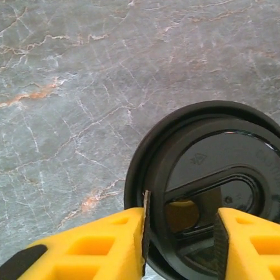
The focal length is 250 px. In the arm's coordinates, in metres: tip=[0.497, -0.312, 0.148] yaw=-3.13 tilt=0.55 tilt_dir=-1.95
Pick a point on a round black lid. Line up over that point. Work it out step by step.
Round black lid: at (233, 164)
Where the gripper would land: (177, 213)
Gap right in the picture ≈ 0.024 m
Gap up in the picture ≈ 0.019 m
Picture right, in the arm's axes = (cos(yaw), sin(yaw)) = (cos(-3.13), sin(-3.13)) = (-1.000, -0.012)
Picture up, in the arm's axes = (-sin(yaw), cos(yaw)) = (0.012, -1.000)
Move = gap right × picture right + gap up × picture up = 0.024 × (-1.000, -0.012) + 0.019 × (0.012, -1.000) = (-0.024, -0.019) m
New position = tip + move = (0.497, -0.312) + (-0.024, -0.019) = (0.473, -0.331) m
Distance to move = √((-0.024)² + (-0.019)²) = 0.031 m
Lined up to begin with (within 0.02 m)? 0.031 ≥ 0.02, so no
